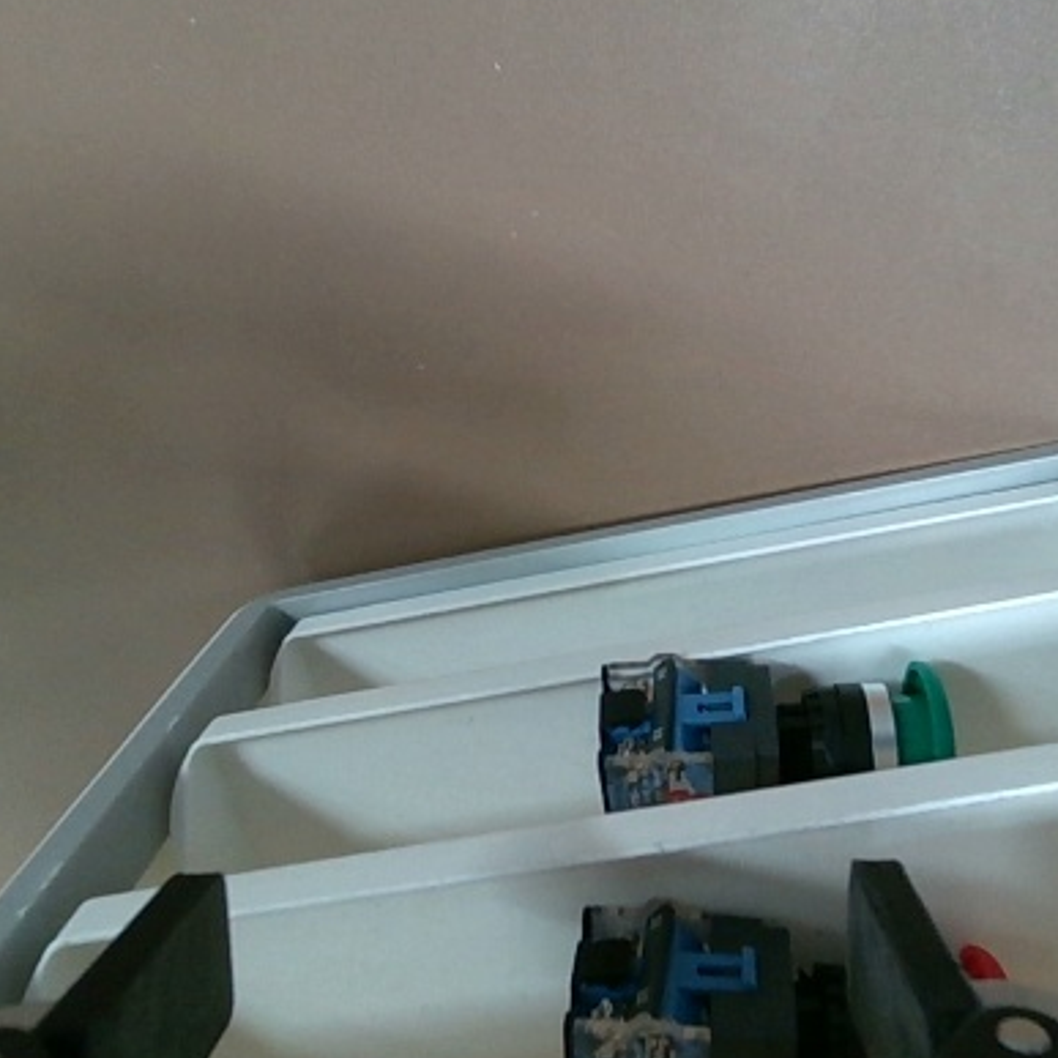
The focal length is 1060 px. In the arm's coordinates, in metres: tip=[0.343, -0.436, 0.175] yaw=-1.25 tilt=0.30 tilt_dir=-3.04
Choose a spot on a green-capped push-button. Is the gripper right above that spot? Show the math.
Green-capped push-button: at (785, 725)
Spot straight below the gripper: (615, 476)
Error right in the image: about 0.044 m
Error up in the image: about -0.015 m
Image right, in the arm's axes = (cos(yaw), sin(yaw)) = (cos(-1.25), sin(-1.25)) = (0.315, -0.949)
Image up, in the arm's axes = (-sin(yaw), cos(yaw)) = (0.949, 0.315)
Move = error right * image right + error up * image up = 0.044 * (0.315, -0.949) + (-0.015) * (0.949, 0.315) = (0.000, -0.046) m
Goal = tip + move = (0.343, -0.436) + (0.000, -0.046) = (0.343, -0.482) m
Length of the move = sqrt(0.000^2 + (-0.046)^2) = 0.046 m
Lined up (within 0.02 m)? 0.046 >= 0.02, so no
